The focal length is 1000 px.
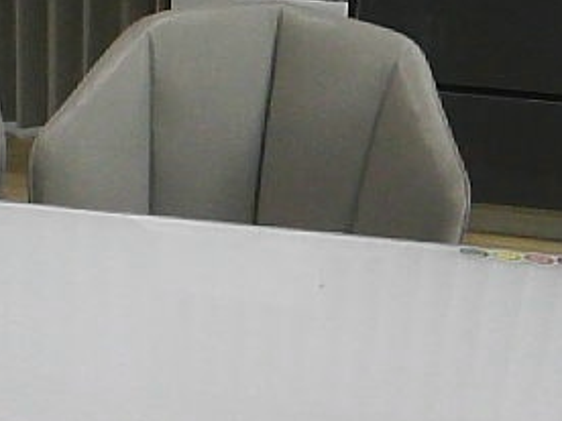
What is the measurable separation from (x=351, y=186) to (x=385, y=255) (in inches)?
11.71

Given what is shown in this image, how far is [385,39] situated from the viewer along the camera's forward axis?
3.831ft

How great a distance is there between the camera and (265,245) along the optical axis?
843mm

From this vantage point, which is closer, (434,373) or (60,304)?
(434,373)

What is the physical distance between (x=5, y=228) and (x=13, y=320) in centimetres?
18.7

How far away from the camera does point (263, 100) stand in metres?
1.19

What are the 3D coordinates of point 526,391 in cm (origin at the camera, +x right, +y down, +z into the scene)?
(15.3, 11.3, 62.6)

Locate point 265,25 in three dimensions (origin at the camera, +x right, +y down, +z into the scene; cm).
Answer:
(-1.8, -21.8, 119.7)

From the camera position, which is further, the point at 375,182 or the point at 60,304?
the point at 375,182

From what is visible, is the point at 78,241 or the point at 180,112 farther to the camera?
the point at 180,112

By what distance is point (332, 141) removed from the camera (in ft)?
3.77

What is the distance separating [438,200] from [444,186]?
1.6cm

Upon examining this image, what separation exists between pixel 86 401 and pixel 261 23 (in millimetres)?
724

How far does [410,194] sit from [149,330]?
18.91 inches

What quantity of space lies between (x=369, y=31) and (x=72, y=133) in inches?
14.23

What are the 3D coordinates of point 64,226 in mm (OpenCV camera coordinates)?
(-183, 14, 842)

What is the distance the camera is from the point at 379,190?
1.11 m

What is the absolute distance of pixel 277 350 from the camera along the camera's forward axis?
2.121 ft

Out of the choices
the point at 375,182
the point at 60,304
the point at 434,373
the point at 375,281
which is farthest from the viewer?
the point at 375,182

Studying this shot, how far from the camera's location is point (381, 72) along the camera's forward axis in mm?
1140

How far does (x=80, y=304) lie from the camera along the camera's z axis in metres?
0.69

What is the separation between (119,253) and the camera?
794 millimetres

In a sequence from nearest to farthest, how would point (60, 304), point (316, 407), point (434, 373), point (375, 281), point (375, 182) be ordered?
1. point (316, 407)
2. point (434, 373)
3. point (60, 304)
4. point (375, 281)
5. point (375, 182)
